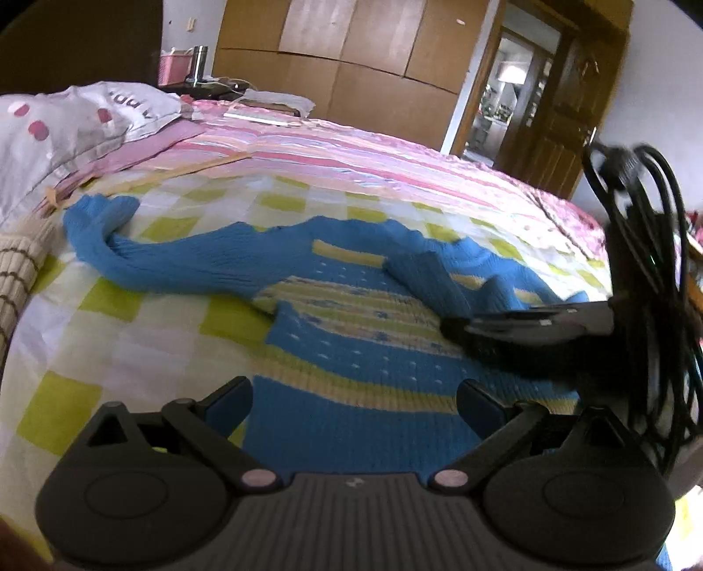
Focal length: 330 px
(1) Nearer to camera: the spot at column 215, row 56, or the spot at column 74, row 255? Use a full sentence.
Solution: Of the spot at column 215, row 56 and the spot at column 74, row 255, nearest the camera position is the spot at column 74, row 255.
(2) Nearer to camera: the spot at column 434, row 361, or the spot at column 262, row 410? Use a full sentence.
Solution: Of the spot at column 434, row 361 and the spot at column 262, row 410, nearest the camera position is the spot at column 262, row 410.
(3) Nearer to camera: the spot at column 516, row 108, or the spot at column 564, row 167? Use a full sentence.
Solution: Of the spot at column 516, row 108 and the spot at column 564, row 167, nearest the camera position is the spot at column 564, row 167.
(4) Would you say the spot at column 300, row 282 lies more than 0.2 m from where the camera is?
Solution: Yes.
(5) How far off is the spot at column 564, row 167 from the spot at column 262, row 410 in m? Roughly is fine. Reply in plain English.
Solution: Straight-line distance, the spot at column 262, row 410 to the spot at column 564, row 167: 2.87 m.
